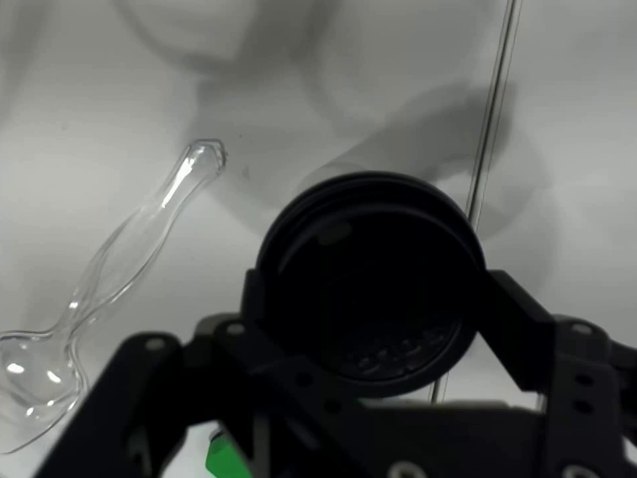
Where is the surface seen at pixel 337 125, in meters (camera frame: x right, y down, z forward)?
(0.009, -0.056, 0.242)

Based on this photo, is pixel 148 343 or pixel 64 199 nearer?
pixel 148 343

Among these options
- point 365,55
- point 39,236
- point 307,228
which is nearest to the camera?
point 307,228

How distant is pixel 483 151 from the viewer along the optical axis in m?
0.250

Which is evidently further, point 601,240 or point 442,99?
point 601,240

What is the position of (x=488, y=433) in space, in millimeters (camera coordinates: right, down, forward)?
(31, 35, 91)

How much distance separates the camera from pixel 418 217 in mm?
156

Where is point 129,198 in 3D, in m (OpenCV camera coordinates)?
(-0.099, -0.021, 0.249)

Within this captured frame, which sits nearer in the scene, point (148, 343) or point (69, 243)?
point (148, 343)

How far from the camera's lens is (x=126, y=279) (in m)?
0.265

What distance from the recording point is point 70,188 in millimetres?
246

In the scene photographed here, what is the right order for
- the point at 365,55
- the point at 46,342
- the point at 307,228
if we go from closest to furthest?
the point at 307,228, the point at 365,55, the point at 46,342

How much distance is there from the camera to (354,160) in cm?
24.8

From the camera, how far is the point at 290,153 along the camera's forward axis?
0.805 feet

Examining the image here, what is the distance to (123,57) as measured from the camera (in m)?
0.225

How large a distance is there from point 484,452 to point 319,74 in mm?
188

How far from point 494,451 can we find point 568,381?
0.88 inches

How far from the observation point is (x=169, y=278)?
266mm

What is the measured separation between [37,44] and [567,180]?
269 mm

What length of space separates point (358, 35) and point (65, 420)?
0.280 m

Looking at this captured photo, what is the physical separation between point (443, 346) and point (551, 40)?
158mm

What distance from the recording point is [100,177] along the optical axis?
0.245 meters

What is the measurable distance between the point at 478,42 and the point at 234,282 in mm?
171
